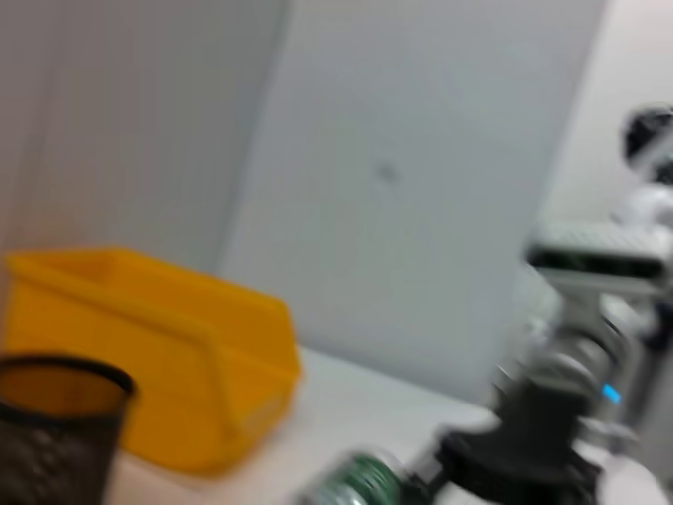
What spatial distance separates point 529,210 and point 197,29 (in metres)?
0.448

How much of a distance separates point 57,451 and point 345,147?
2.008 feet

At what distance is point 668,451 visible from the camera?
6.079 feet

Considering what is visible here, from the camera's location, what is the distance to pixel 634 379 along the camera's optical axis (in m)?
1.940

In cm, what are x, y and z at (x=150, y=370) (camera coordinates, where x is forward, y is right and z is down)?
(46.1, -12.8, 8.3)

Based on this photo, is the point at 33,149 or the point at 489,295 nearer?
the point at 33,149

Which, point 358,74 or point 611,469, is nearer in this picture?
point 611,469

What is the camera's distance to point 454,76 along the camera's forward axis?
2.665 feet

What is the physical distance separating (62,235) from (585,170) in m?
2.116

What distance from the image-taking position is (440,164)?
32.47 inches

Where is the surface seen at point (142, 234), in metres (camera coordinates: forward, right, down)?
(0.689, -0.200, -0.023)

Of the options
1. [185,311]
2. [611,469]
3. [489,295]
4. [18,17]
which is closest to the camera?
[18,17]

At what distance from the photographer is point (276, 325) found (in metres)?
0.561

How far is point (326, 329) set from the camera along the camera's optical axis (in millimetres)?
873

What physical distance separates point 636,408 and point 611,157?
2.946 feet

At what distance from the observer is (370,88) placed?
0.836 metres

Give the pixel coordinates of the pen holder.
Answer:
(53, 431)

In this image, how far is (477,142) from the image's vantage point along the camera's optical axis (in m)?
0.812
